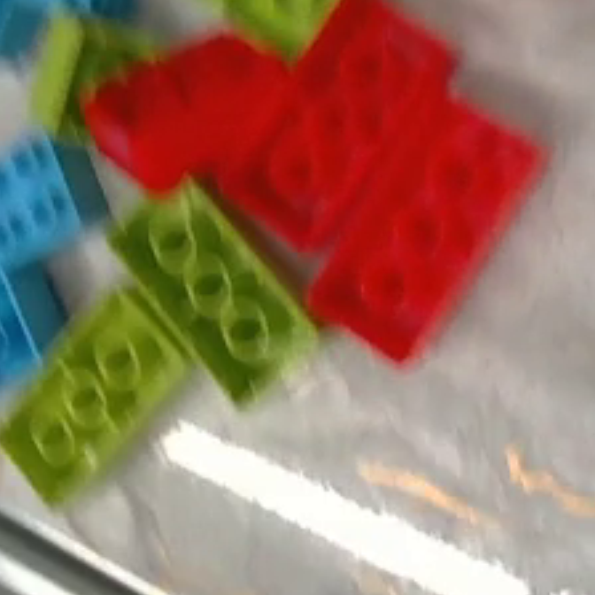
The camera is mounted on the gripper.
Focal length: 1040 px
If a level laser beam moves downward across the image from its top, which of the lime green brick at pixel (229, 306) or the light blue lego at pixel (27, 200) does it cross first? the light blue lego
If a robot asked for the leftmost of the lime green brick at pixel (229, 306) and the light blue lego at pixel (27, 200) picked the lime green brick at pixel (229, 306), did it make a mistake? yes
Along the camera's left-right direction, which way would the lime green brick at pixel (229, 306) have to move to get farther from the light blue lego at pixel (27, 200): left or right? right
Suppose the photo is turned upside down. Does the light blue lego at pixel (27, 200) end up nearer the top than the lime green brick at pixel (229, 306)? no
